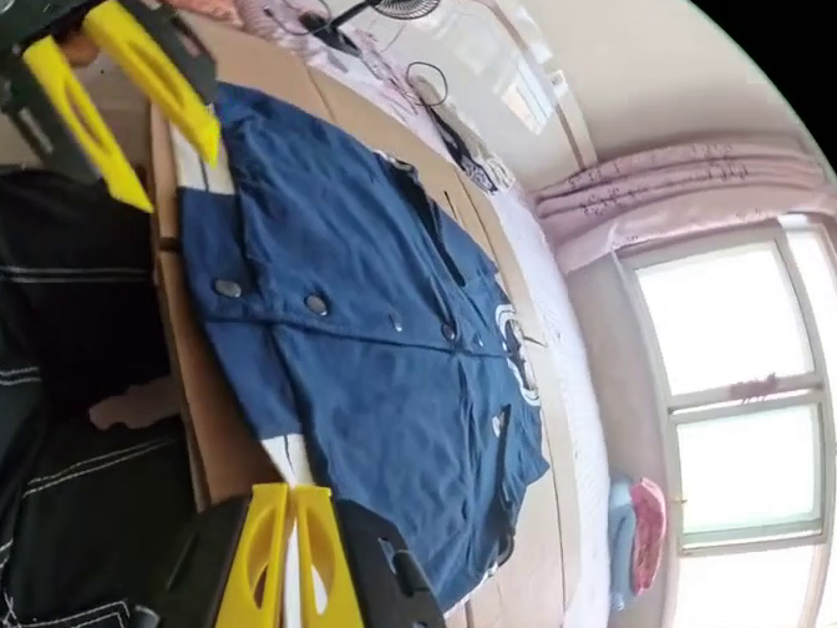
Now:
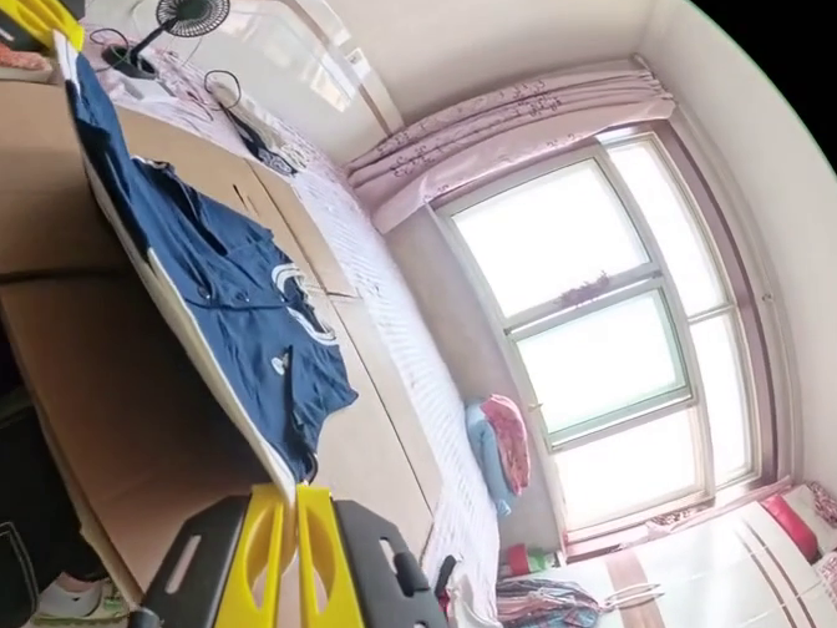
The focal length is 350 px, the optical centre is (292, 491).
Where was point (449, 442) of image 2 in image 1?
[593, 523]
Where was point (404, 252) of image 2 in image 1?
[582, 298]
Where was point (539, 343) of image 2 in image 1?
[698, 432]
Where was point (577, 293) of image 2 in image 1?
[744, 387]
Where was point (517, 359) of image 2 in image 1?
[674, 444]
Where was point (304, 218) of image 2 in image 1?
[506, 246]
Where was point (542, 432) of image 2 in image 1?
[678, 532]
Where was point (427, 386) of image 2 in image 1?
[587, 459]
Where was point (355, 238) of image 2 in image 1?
[543, 275]
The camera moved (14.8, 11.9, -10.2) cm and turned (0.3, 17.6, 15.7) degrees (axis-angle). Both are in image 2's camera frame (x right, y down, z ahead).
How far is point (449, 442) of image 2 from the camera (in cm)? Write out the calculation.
Match in image 1: (593, 523)
Lens distortion: too large to triangulate
Depth by eye ≈ 204.7 cm
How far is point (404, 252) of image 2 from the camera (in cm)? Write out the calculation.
Match in image 1: (582, 298)
Lens distortion: too large to triangulate
Depth by eye ≈ 281.9 cm
